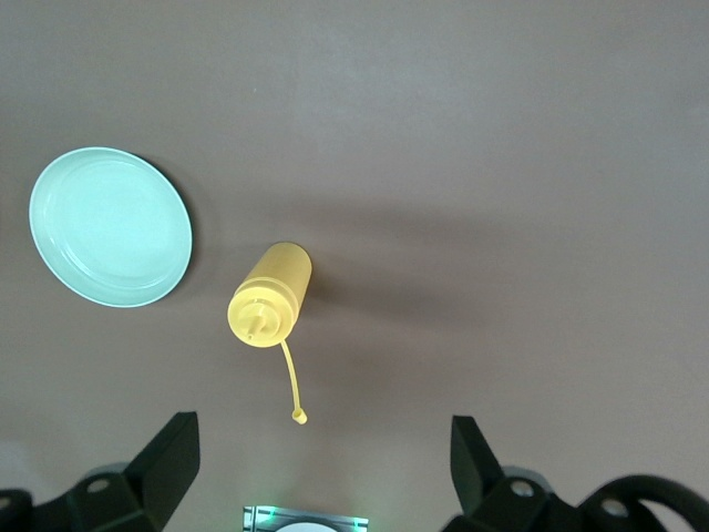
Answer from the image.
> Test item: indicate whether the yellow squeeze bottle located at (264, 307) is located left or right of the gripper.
left
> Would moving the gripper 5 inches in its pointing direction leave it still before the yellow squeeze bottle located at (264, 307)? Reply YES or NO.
YES
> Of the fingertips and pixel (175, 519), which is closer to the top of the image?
the fingertips
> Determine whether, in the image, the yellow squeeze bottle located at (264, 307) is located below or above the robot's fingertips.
above
